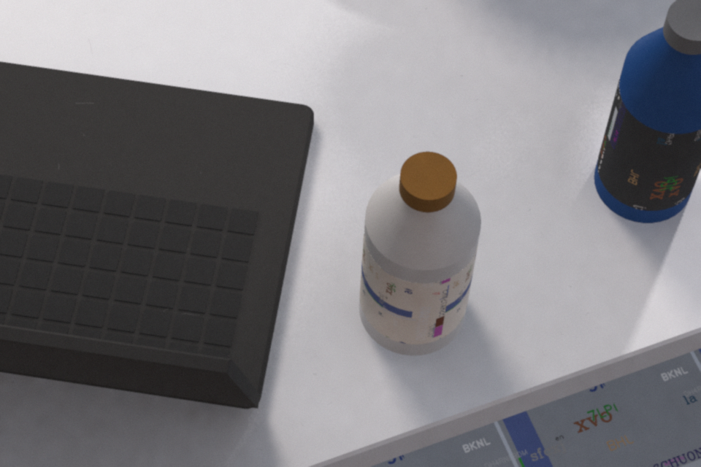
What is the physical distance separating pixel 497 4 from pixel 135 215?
0.286 meters

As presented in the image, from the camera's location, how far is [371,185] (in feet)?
3.719

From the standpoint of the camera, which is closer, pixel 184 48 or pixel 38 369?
pixel 38 369

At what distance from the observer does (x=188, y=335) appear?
3.490 feet

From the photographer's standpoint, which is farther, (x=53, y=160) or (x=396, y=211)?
(x=53, y=160)

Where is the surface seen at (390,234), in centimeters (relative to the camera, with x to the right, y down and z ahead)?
(2.1, 0.1, 98.4)

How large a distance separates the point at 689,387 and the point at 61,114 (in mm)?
845

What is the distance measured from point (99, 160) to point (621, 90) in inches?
12.59

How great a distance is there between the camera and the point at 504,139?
1.153 m

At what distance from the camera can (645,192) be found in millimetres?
1095

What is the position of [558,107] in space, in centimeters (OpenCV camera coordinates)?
(13.2, -8.0, 116.7)

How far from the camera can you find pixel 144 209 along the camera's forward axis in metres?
1.106

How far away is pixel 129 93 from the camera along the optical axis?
1.149 m

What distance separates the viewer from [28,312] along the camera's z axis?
106.8 cm

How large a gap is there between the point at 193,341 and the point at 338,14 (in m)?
0.261

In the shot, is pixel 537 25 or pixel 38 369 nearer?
pixel 38 369

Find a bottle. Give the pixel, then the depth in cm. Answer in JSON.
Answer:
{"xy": [418, 257], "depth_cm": 98.2}

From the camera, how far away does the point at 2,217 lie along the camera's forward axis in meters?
1.101
